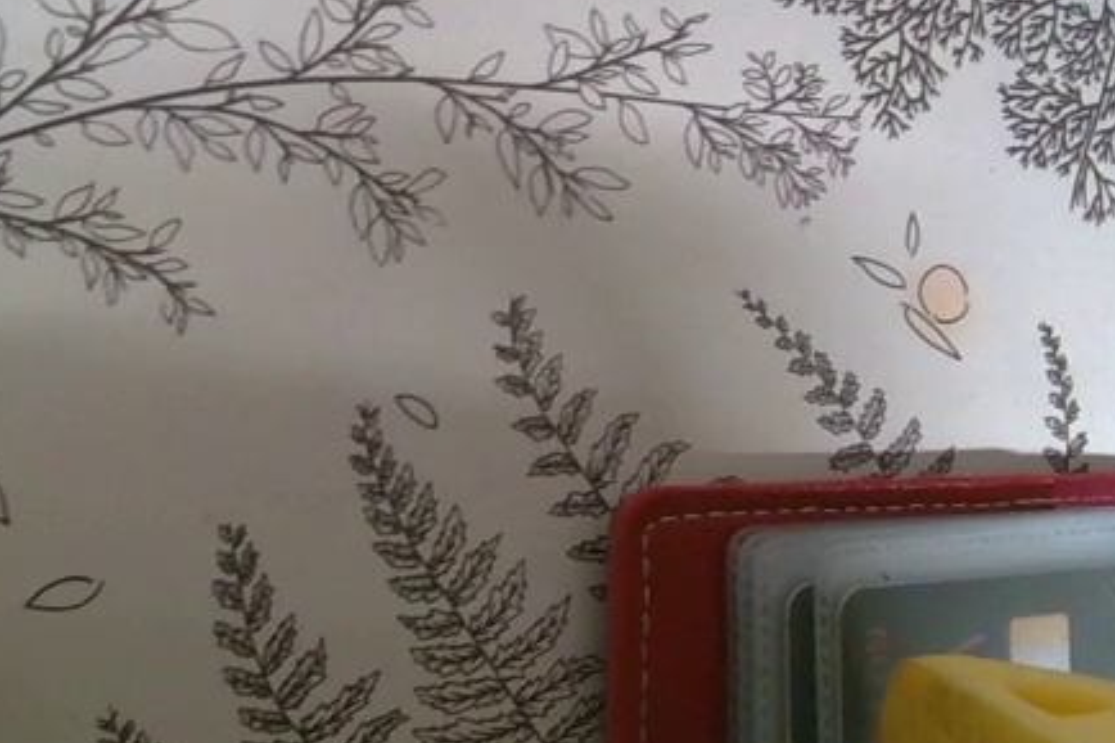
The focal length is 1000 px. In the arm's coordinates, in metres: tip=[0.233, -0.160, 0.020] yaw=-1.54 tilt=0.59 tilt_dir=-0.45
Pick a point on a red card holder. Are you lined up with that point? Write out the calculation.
Red card holder: pixel (671, 533)
Spot straight below the gripper: (428, 665)
Error right in the picture ≈ 0.024 m
Error up in the picture ≈ 0.013 m
Picture right, in the arm's axes = (cos(yaw), sin(yaw)) = (cos(-1.54), sin(-1.54)) = (0.031, -1.000)
Picture up, in the arm's axes = (-sin(yaw), cos(yaw)) = (1.000, 0.031)
Move = error right * picture right + error up * picture up = 0.024 * (0.031, -1.000) + 0.013 * (1.000, 0.031) = (0.014, -0.024) m
Goal = tip + move = (0.233, -0.160) + (0.014, -0.024) = (0.247, -0.184) m
Distance to move = sqrt(0.014^2 + (-0.024)^2) = 0.028 m
Lined up (within 0.02 m)? 0.028 >= 0.02, so no
